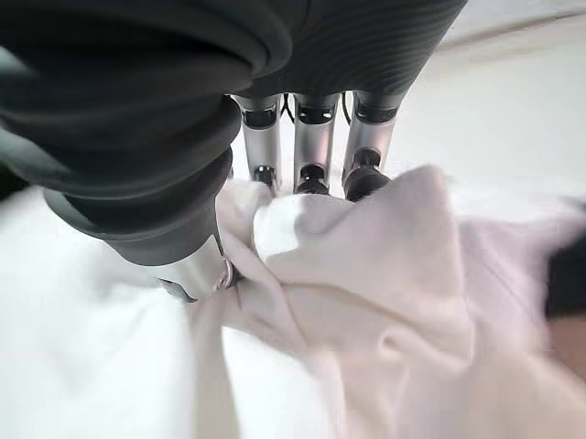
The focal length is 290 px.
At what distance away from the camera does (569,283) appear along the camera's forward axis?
0.453ft

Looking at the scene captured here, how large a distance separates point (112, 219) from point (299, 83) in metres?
0.064

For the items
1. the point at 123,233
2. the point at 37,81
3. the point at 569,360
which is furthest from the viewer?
the point at 569,360

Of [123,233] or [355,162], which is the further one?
[355,162]

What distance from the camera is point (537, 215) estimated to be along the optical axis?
0.166 m

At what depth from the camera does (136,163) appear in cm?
5.1

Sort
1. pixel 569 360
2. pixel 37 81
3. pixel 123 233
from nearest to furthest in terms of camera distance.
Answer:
pixel 37 81 < pixel 123 233 < pixel 569 360

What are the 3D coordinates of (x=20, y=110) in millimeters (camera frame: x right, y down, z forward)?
(-36, -17, 40)

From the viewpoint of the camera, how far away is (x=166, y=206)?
0.066 meters

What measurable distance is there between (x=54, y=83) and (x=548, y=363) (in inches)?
7.16

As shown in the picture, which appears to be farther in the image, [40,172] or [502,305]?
[502,305]

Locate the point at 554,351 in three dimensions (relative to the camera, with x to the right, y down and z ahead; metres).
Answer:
(0.118, 0.051, 0.124)

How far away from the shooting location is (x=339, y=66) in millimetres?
81

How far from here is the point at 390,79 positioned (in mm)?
87

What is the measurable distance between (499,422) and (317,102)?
14.7 cm

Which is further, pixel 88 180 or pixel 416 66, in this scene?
pixel 416 66

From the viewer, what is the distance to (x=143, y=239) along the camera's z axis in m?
0.072

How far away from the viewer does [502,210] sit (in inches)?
6.97

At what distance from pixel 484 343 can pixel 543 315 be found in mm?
33

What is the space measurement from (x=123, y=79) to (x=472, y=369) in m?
0.158

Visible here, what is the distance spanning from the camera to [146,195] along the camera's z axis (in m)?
0.062

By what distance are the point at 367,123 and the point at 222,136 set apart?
74 millimetres

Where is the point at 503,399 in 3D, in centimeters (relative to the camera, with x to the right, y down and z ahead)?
(9.2, 6.8, 11.9)
